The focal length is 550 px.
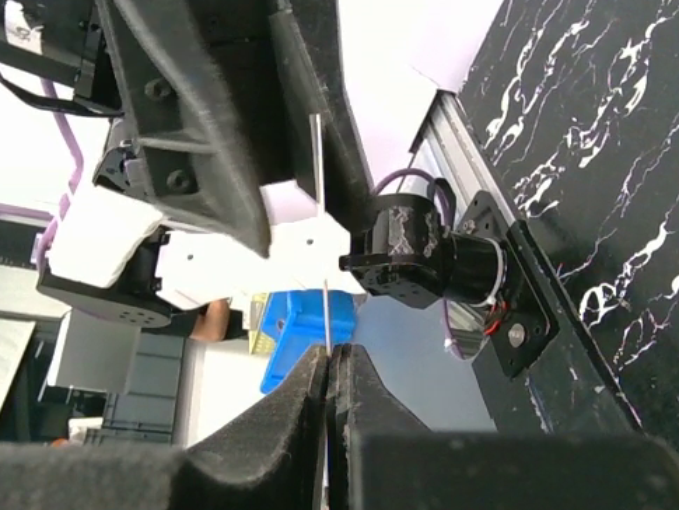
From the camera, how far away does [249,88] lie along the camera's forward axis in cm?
19.1

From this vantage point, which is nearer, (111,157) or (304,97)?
(304,97)

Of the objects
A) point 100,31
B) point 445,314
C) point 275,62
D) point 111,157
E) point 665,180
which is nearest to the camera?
point 275,62

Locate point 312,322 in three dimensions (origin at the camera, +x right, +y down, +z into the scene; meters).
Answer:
(-0.040, 0.105, 0.849)

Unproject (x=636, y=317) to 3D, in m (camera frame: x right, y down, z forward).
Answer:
(0.194, 0.040, 0.348)

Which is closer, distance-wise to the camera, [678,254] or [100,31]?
[100,31]

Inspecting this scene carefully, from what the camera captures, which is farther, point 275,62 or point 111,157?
point 111,157

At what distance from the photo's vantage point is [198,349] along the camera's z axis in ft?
7.906

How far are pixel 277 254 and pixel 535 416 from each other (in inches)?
9.81

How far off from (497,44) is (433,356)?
0.350 m

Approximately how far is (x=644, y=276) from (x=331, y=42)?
28.4 cm

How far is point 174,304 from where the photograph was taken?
1.721 feet

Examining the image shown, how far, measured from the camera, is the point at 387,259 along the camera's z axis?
1.434 feet

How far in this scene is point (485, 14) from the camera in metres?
0.642

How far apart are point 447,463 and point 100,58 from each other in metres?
0.275

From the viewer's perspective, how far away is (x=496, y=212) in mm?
532

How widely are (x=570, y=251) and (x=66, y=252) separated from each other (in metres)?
0.397

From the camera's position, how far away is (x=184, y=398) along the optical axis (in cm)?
234.1

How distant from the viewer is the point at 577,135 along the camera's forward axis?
44.5 centimetres

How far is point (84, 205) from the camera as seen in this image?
1.265 ft

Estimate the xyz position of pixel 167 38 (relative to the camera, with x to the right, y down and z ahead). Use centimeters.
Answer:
(-4.6, -5.8, 15.3)

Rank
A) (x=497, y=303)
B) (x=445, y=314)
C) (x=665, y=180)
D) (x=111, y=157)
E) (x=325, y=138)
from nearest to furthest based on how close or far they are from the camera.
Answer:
(x=325, y=138) < (x=111, y=157) < (x=665, y=180) < (x=497, y=303) < (x=445, y=314)

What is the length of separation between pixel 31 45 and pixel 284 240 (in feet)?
0.836
